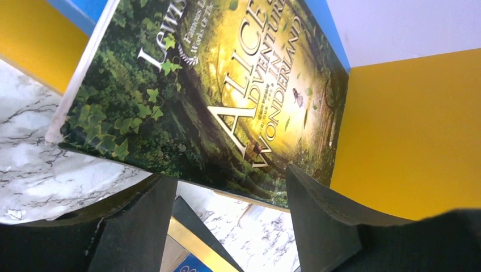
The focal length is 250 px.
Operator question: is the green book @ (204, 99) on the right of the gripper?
no
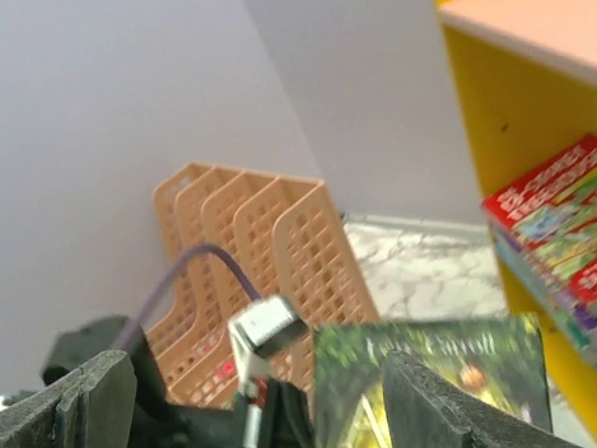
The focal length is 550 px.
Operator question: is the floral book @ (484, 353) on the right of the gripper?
yes
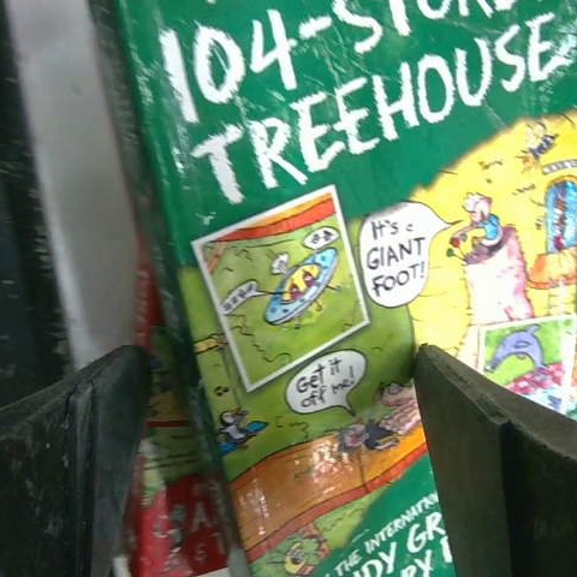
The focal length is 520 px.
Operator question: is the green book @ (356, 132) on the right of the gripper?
yes
